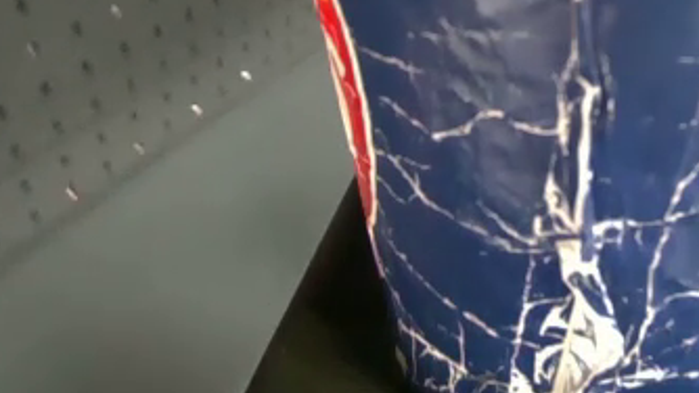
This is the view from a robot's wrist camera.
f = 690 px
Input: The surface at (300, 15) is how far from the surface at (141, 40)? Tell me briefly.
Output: 16.8 centimetres
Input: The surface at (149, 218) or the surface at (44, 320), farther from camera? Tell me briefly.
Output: I'd go with the surface at (149, 218).
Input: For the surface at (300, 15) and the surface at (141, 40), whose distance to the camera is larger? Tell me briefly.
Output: That's the surface at (300, 15).
